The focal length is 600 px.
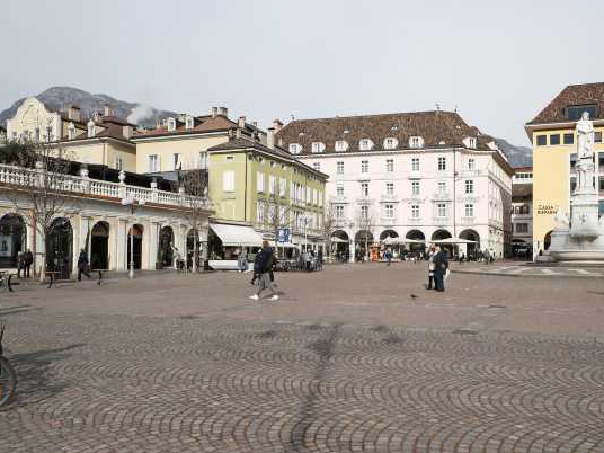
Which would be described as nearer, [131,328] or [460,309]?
[131,328]

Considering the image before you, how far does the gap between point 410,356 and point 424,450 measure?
412cm

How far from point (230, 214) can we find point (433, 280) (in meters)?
35.1

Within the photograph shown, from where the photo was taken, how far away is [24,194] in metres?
31.9

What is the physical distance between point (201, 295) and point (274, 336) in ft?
32.3

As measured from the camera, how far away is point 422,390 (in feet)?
22.3

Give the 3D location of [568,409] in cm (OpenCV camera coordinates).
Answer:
(273, 188, 595)

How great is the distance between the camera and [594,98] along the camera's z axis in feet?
228

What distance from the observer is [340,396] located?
6.57 m

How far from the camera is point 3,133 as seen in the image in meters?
63.9

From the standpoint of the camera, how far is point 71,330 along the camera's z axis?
38.8 feet

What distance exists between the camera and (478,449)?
15.8 ft

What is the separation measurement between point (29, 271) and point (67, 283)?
5822mm

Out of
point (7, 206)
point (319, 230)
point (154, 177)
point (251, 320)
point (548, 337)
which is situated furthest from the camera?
point (319, 230)

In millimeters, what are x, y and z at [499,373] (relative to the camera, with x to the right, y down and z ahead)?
(2587, 1924, 7658)

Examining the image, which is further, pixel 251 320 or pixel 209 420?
pixel 251 320

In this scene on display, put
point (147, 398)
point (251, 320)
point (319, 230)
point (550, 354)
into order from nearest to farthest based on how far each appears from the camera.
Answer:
point (147, 398) < point (550, 354) < point (251, 320) < point (319, 230)

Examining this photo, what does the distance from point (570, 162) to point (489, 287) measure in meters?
51.5

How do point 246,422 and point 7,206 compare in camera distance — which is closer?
point 246,422

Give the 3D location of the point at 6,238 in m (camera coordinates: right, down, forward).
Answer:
(-15.38, 0.64, 32.20)

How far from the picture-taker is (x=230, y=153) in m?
56.7

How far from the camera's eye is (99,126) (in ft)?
220

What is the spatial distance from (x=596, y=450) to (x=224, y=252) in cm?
4766
